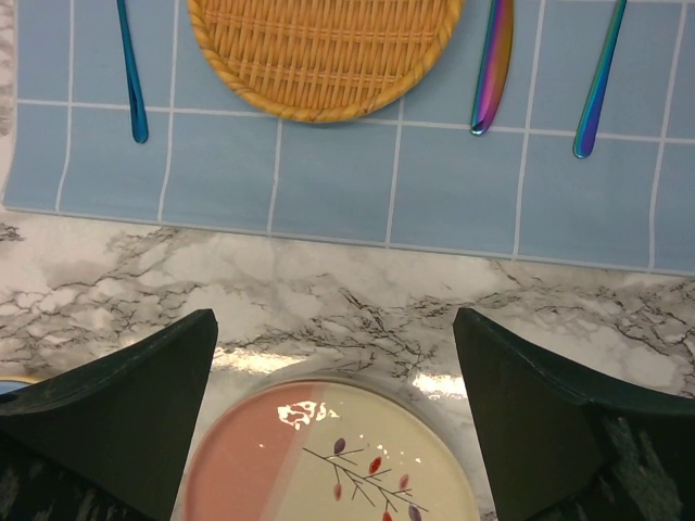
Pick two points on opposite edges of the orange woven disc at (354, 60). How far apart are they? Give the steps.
True span ≈ 14.4 cm
Endpoints: (209, 60), (434, 60)
Apparent span = 434 - 209 = 225 px
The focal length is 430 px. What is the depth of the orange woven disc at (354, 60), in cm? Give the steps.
Distance = focal length × true span / apparent span = 430 × 14.4 / 225 = 27.5 cm
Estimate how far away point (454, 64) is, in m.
0.276
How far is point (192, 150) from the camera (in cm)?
30.5
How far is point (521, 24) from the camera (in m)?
0.269
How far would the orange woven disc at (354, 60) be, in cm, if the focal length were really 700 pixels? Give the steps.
Distance = focal length × true span / apparent span = 700 × 14.4 / 225 = 44.8 cm
